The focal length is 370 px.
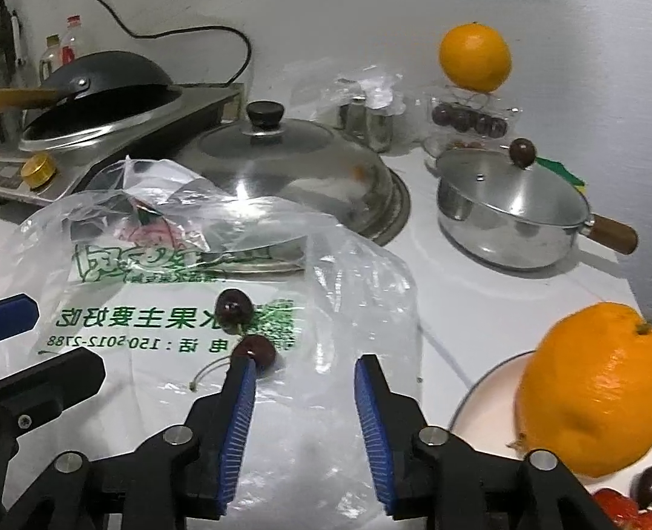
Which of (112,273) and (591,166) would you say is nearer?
(112,273)

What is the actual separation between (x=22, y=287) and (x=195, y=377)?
140mm

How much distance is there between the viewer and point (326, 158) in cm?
36.5

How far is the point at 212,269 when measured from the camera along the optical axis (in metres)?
0.298

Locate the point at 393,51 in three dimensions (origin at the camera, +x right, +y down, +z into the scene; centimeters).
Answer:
(11.3, -34.6, 52.9)

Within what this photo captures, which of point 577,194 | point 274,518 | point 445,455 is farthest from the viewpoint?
point 577,194

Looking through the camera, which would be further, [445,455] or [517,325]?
[517,325]

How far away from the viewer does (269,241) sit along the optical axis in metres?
0.252

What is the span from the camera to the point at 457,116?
434 mm

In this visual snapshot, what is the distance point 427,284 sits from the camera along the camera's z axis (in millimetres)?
307

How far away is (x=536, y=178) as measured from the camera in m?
0.345

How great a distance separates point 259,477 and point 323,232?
14.9 cm

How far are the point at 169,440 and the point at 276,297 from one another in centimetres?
21.2

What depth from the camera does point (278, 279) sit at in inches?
11.80

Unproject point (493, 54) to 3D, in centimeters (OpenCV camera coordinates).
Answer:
(20.2, -24.8, 35.9)

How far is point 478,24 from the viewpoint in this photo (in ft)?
1.197

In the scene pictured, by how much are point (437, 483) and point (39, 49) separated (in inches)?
48.78
